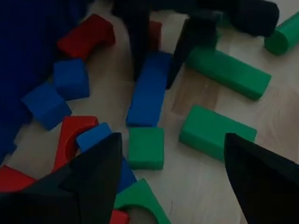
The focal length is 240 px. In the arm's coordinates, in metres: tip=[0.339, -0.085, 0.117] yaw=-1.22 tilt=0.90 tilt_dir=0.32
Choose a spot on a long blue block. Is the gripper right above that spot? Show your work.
Long blue block: at (151, 94)
Where the gripper would land: (160, 195)
Offset right in the picture: about -0.009 m
Offset up in the picture: about 0.091 m
Picture right, in the arm's axes = (cos(yaw), sin(yaw)) = (cos(-1.22), sin(-1.22)) = (0.344, -0.939)
Picture up, in the arm's axes = (-sin(yaw), cos(yaw)) = (0.939, 0.344)
Move = offset right * picture right + offset up * picture up = -0.009 * (0.344, -0.939) + 0.091 * (0.939, 0.344) = (0.082, 0.040) m
New position = tip + move = (0.339, -0.085) + (0.082, 0.040) = (0.421, -0.045) m
Length of the move = sqrt(0.082^2 + 0.040^2) = 0.091 m
Lined up (within 0.02 m)? 0.091 >= 0.02, so no
